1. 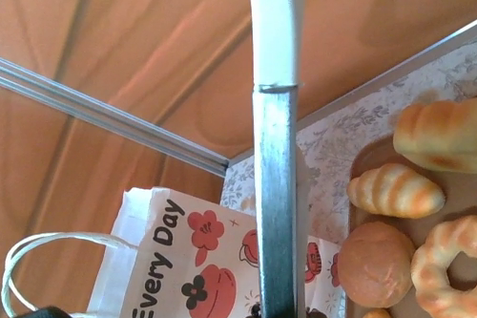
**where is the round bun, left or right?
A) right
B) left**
A

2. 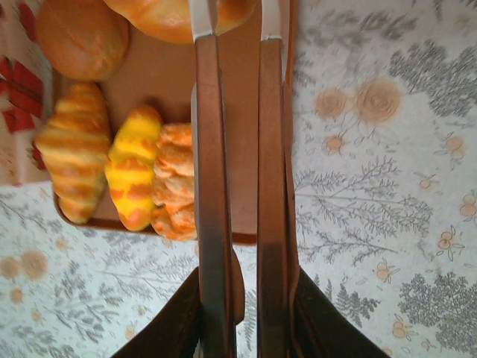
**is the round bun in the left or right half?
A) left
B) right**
A

